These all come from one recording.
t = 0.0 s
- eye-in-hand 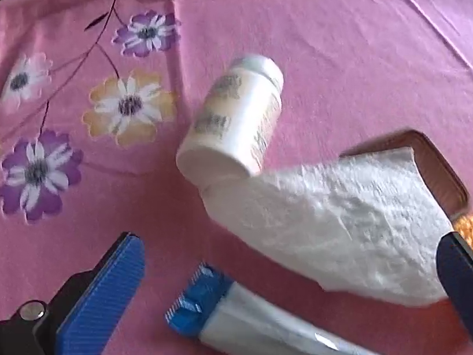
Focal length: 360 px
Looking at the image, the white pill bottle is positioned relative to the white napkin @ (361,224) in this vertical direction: up.
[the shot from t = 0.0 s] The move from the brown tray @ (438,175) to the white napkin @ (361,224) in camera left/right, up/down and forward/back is 0.056 meters to the left, 0.021 meters down and 0.032 meters back.
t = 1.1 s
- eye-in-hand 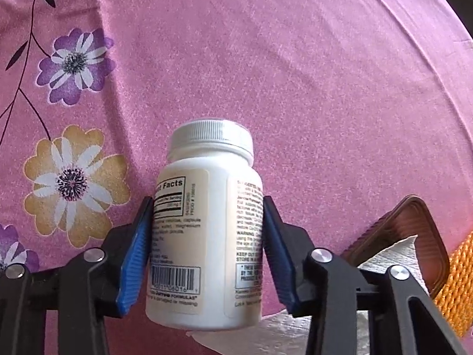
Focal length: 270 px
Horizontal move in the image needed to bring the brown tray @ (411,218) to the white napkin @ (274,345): left.
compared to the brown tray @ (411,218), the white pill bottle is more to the left in this shot.
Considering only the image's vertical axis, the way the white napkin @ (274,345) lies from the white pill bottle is down.
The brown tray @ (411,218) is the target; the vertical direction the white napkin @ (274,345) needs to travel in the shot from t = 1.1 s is up.
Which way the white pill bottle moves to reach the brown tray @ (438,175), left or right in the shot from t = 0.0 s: right.
